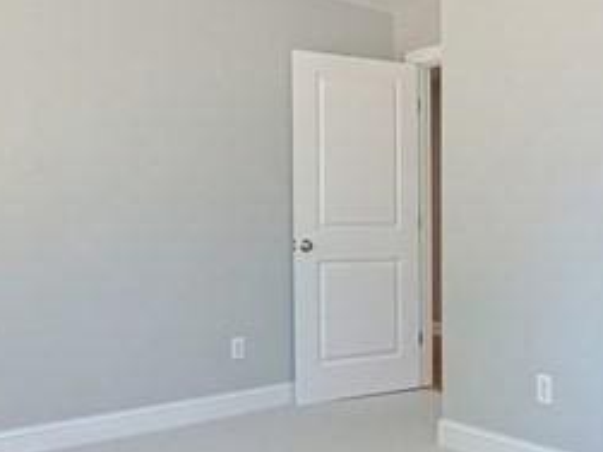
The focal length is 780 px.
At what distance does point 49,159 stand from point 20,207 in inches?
10.0

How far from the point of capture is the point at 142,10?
13.4 feet

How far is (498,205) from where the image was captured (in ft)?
10.8

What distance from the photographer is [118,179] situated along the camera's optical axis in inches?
158

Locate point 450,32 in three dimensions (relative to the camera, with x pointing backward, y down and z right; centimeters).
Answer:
(-355, -89, 69)

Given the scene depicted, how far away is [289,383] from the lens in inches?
176

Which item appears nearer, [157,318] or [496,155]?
[496,155]

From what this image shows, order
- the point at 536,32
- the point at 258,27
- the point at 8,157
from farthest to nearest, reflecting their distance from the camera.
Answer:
the point at 258,27
the point at 8,157
the point at 536,32

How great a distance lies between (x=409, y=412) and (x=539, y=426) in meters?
1.21

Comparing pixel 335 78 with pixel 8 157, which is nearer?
pixel 8 157

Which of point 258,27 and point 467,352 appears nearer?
point 467,352

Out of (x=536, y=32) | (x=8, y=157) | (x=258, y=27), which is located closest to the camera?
(x=536, y=32)

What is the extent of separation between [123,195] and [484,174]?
1782 millimetres

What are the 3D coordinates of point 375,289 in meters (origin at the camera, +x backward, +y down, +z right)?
(-4.60, 0.38, 0.45)

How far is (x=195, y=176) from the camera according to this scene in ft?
13.9

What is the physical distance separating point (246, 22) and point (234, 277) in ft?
4.56

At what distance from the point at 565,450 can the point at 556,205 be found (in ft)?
3.18

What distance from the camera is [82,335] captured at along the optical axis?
391 centimetres

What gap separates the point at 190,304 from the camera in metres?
4.21

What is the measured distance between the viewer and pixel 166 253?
414cm

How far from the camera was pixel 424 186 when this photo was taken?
4.79 m

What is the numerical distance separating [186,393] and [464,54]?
223cm

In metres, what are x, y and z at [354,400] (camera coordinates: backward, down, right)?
(-4.49, 1.01, 0.31)
